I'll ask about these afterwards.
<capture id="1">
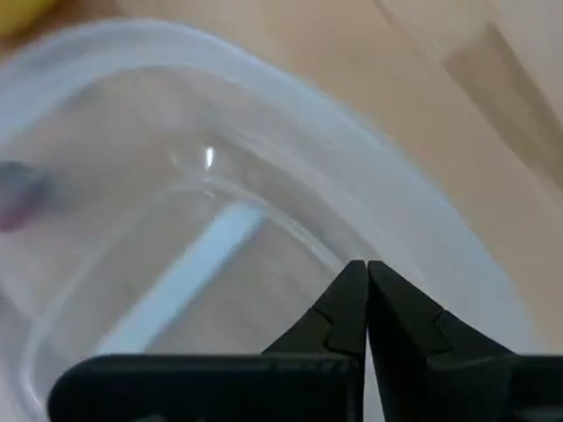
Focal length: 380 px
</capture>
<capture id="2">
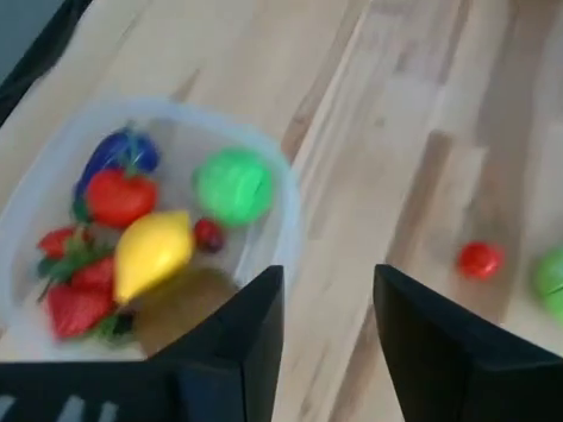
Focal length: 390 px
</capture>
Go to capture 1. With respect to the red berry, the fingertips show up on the right side of the frame.
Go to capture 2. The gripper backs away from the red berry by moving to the left.
